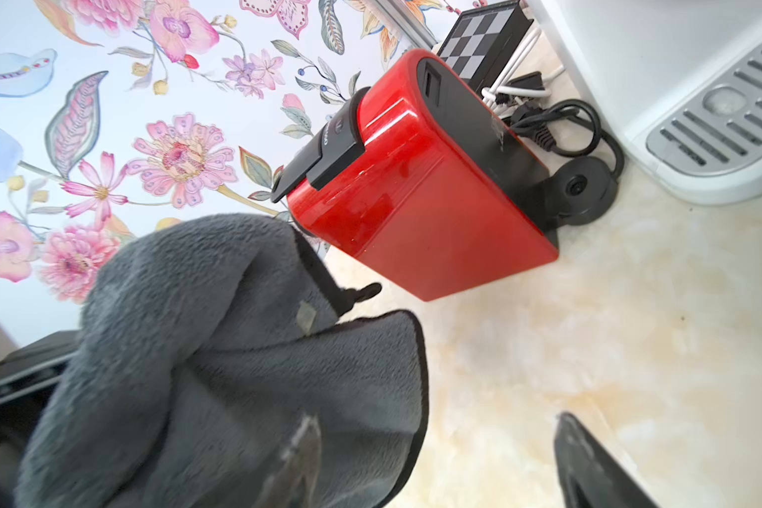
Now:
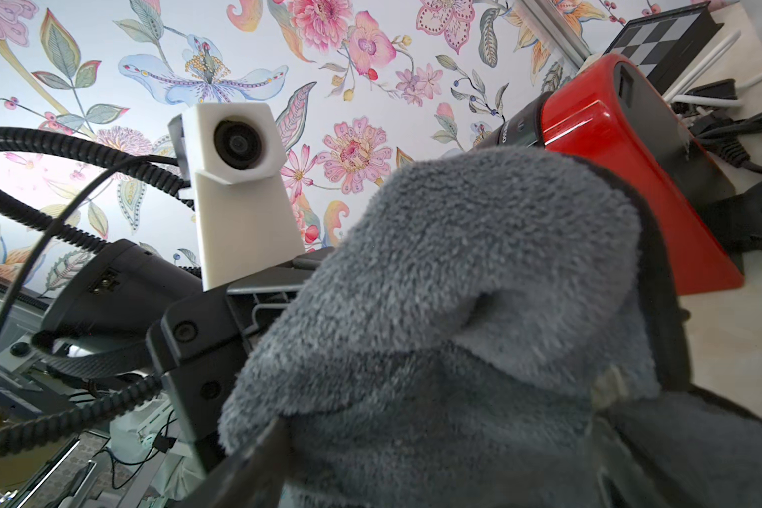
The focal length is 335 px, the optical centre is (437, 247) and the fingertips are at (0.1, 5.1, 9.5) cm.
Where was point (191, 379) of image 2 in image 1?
out of view
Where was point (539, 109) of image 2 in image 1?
[355, 108]
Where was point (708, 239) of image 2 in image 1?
[524, 221]
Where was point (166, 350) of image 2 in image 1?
out of view
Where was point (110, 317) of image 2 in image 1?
out of view
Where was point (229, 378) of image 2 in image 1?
out of view
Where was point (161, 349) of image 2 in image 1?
out of view
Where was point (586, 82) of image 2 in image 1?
[393, 80]
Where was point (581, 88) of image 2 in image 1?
[389, 87]
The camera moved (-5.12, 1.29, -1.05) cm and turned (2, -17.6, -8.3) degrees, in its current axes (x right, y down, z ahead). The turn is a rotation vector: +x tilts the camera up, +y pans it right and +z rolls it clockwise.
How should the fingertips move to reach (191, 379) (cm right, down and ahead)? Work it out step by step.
In image 1: out of view, so can't triangulate
Estimated depth ~ 12.1 cm
Right of the camera ~ -8.9 cm
Down from the camera ~ 4.5 cm
From the fingertips = (right, down, depth) - fingertips = (-8.9, 4.5, 12.1) - (0.1, 5.1, 9.5) = (-9.0, -0.6, 2.6) cm
Is that point where the fingertips would close? no
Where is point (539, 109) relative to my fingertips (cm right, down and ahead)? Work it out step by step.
In image 1: (355, 108)
Lens distortion: small
Without the rotation = (355, 108) rotated by (-2, 17.6, 8.3) degrees = (479, 121)
Disparity in x = 479 - 539 = -60 px
Pixels from centre = 479 - 437 = 42 px
Depth = (focal length * move right - pixels from centre * move ahead) / disparity = (335 * (-5.12) - 42 * (-1.05)) / (-60) = (-1715.2 - (-44.1)) / (-60) = -1671.1 / (-60) = 27.9 cm
Right of the camera ~ 8.6 cm
Down from the camera ~ -10.7 cm
From the fingertips = (right, down, depth) - fingertips = (8.6, -10.7, 27.9) - (0.1, 5.1, 9.5) = (8.5, -15.8, 18.4) cm
Is that point where the fingertips would close? no
